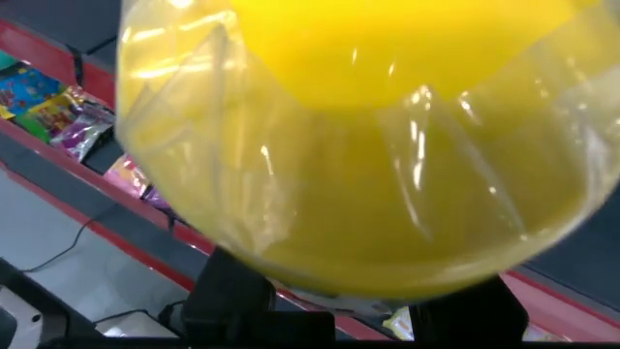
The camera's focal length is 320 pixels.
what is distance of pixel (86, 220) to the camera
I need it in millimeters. 1085mm
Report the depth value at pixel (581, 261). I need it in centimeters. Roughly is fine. 27cm
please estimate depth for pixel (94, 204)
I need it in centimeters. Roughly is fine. 110cm
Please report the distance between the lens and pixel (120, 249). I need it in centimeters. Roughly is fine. 110cm
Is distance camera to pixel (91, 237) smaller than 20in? no
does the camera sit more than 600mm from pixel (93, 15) no
